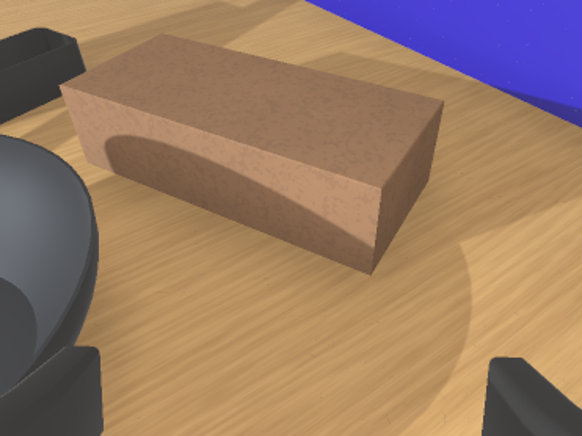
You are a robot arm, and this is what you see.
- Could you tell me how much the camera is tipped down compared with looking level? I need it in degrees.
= 42
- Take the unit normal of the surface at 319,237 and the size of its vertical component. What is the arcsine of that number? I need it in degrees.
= 0
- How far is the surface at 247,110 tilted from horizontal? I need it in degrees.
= 0
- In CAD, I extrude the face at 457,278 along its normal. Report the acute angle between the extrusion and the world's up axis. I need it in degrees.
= 0
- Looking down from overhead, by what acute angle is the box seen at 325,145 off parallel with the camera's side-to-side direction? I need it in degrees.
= 31
